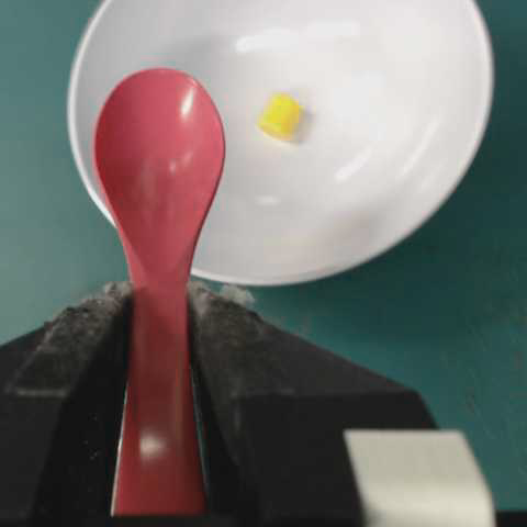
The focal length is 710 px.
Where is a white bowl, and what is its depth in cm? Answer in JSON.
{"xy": [396, 220], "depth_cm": 24.9}
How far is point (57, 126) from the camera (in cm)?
34.9
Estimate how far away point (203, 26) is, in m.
0.313
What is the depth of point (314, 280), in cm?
30.6
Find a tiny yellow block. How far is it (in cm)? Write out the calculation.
Pixel: (281, 116)
Edges: (273, 138), (289, 94)
Span in pixels = √((289 − 273)² + (138 − 94)²) = 47 px
Actual span ≈ 1.9 cm
Distance = focal length × actual span ÷ span in pixels = 710 × 1.9 ÷ 47 = 28.7 cm
